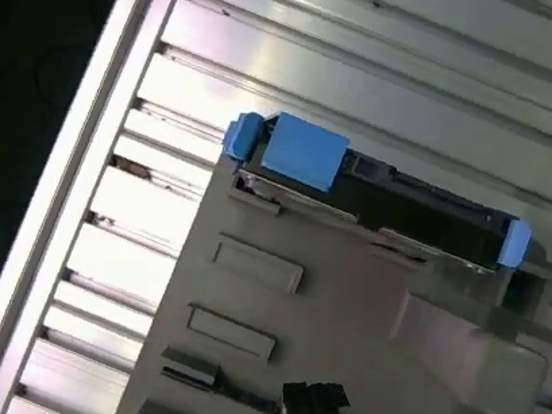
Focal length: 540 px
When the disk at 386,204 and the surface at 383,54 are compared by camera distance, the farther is the surface at 383,54.
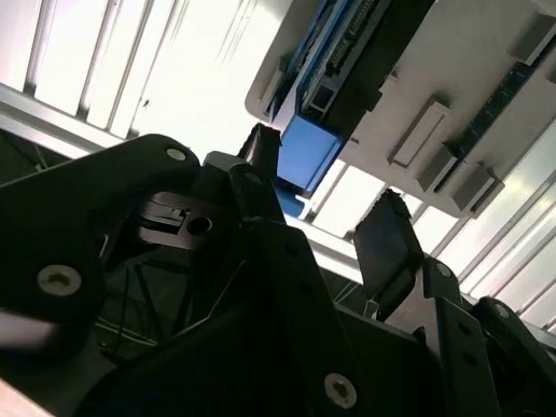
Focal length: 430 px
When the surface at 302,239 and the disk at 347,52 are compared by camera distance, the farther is the disk at 347,52.
